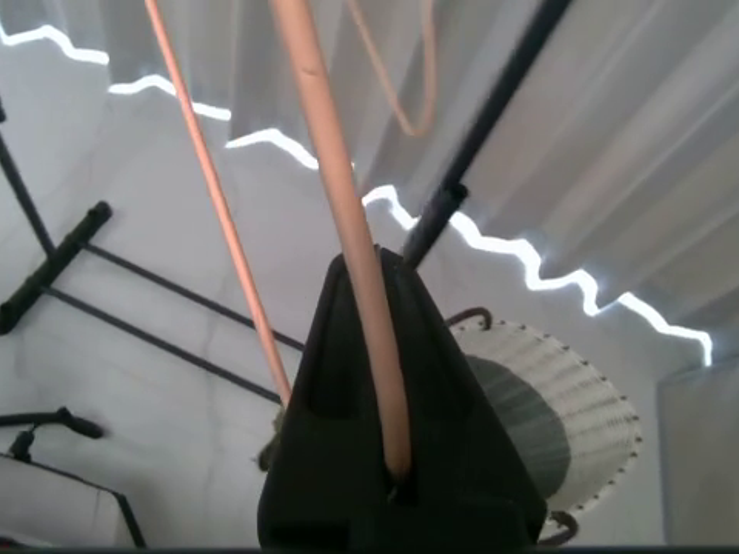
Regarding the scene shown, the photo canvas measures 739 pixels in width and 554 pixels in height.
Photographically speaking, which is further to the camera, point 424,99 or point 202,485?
point 424,99

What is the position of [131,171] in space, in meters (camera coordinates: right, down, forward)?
(-0.673, -0.300, 1.356)

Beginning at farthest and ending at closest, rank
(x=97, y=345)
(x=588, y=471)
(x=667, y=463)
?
(x=667, y=463) > (x=97, y=345) > (x=588, y=471)

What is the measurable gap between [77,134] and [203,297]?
0.645m

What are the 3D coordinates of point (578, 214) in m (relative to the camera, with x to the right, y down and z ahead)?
(0.561, -0.169, 1.395)

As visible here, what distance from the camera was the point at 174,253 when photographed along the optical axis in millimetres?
1271

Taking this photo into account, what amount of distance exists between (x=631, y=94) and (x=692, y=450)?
0.910 meters

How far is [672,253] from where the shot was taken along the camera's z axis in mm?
1360

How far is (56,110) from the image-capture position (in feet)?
4.538

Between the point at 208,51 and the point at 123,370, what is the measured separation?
0.892 meters

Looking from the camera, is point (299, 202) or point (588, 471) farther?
point (299, 202)

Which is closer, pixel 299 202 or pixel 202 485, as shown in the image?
pixel 202 485

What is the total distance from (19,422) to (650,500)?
4.967 feet

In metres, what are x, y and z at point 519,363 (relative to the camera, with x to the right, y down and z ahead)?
(0.279, 0.162, 0.959)

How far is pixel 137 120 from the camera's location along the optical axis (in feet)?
4.747

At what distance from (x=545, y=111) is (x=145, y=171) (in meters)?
1.065

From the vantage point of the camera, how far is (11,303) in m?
1.053

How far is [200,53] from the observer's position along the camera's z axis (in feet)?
4.481

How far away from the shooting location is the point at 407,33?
1136 mm

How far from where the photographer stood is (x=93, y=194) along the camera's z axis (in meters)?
1.286

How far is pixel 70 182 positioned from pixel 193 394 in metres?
0.691

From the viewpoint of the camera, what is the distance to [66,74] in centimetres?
145.5

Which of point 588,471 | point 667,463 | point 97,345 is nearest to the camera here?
point 588,471
